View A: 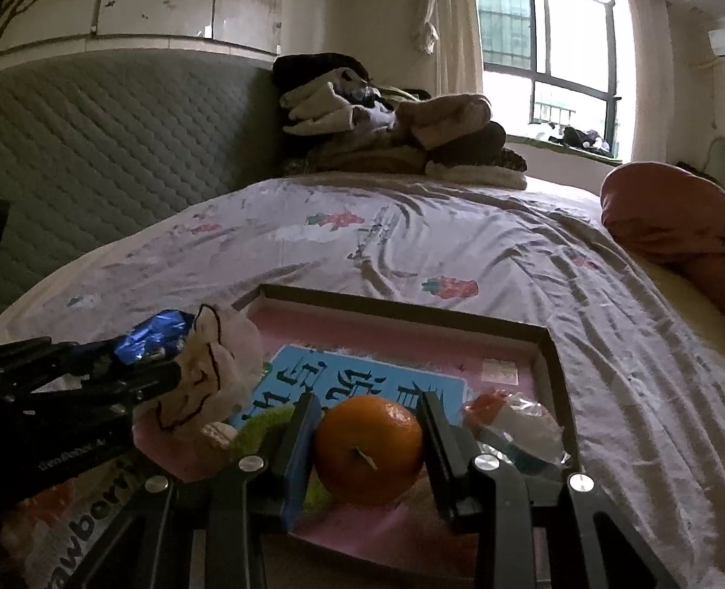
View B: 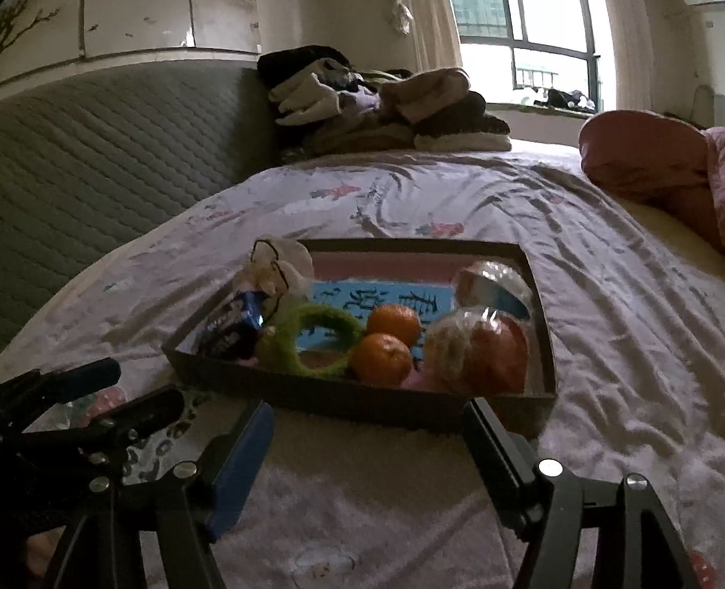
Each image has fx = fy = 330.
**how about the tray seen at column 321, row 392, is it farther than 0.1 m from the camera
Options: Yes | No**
Yes

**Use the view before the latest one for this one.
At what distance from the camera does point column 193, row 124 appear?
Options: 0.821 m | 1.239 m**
0.821 m

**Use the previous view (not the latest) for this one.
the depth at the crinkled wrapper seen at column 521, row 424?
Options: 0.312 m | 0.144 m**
0.144 m

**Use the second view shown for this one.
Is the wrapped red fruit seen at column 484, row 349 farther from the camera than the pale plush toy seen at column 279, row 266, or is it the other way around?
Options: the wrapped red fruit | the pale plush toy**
the pale plush toy

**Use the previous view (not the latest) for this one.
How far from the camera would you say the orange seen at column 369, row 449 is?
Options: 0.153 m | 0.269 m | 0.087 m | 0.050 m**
0.087 m

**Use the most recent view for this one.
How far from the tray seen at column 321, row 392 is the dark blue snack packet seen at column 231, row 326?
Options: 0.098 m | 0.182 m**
0.098 m

